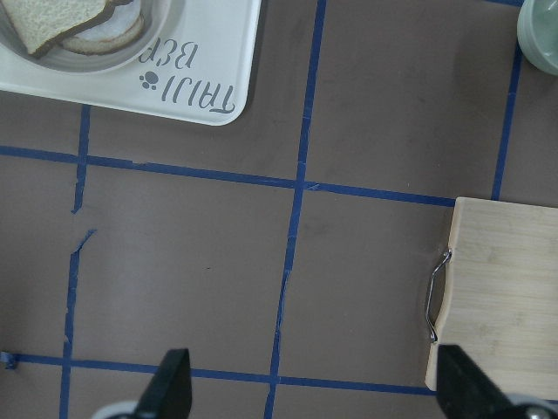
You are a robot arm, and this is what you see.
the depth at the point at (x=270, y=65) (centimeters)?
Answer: 45.5 centimeters
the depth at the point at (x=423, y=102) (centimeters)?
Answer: 47.0 centimeters
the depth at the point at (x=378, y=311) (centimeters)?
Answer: 49.2 centimeters
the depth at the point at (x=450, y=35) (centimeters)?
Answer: 46.4 centimeters
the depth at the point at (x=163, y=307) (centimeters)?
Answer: 47.3 centimeters
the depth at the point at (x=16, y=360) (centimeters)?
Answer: 46.7 centimeters
